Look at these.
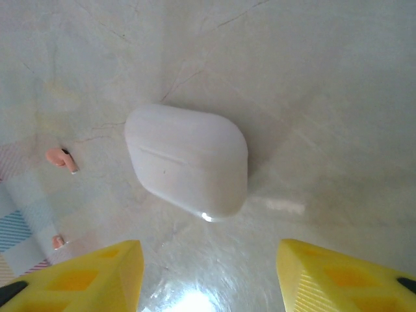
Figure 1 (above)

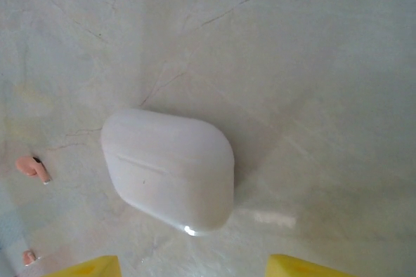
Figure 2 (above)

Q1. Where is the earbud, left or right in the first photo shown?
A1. Left.

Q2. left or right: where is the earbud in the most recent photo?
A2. Left.

